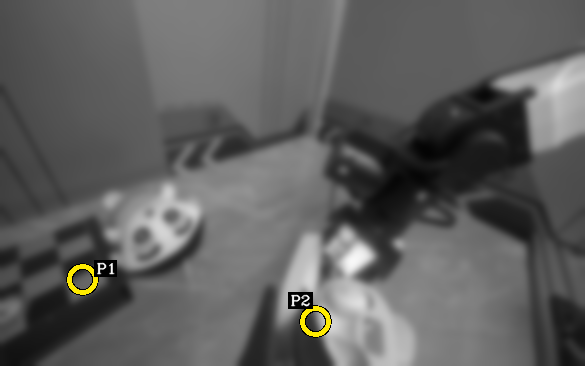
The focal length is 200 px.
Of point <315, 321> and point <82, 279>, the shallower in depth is point <315, 321>.
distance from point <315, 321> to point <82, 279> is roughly 346 millimeters
